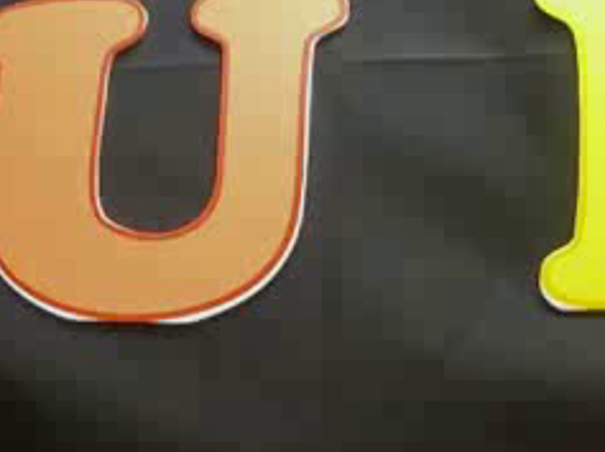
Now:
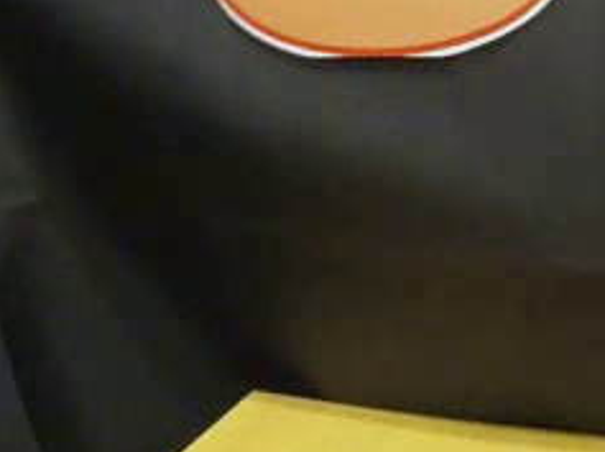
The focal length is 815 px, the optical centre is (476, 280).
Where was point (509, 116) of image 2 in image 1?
[244, 371]
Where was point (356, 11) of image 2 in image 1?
[110, 278]
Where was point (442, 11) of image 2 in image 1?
[184, 281]
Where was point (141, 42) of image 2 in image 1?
out of view
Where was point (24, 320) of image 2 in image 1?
out of view
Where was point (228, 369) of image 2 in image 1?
out of view
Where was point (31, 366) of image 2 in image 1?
out of view
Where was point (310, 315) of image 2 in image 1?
out of view
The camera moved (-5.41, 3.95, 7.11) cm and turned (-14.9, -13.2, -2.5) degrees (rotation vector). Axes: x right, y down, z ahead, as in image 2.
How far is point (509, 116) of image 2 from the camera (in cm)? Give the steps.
Match in image 1: (244, 371)
Lens distortion: too large to triangulate
Estimated depth: about 52.7 cm
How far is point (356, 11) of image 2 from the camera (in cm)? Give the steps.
Match in image 1: (110, 278)
Lens distortion: too large to triangulate
Estimated depth: about 52.5 cm
